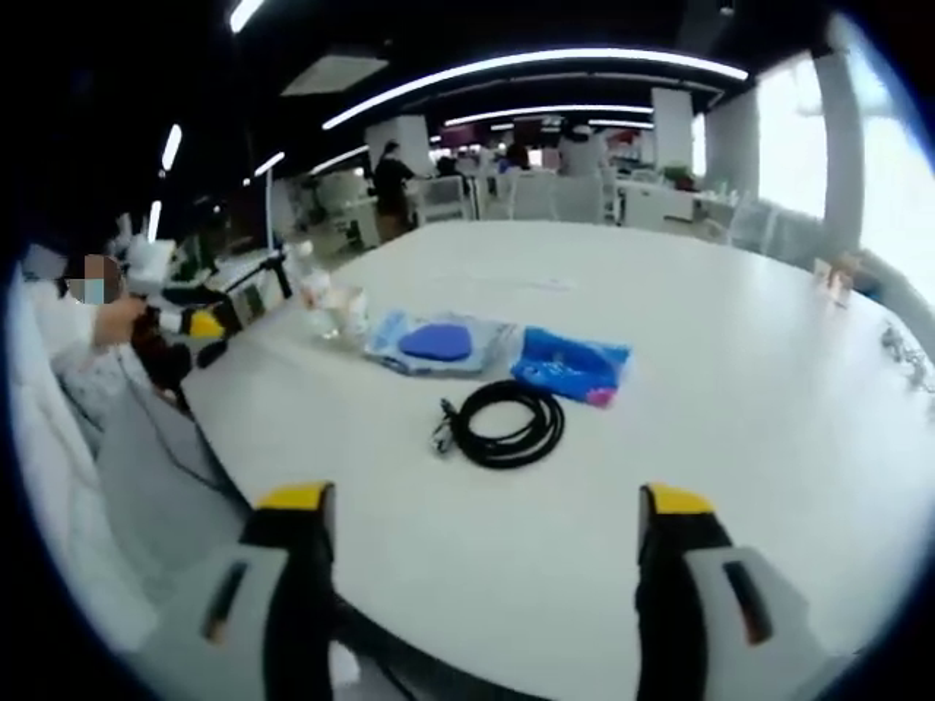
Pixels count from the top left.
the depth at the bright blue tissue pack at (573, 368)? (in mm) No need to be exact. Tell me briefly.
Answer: Roughly 348mm.
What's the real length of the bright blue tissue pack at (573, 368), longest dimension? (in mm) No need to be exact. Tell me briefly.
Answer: Around 119mm long.
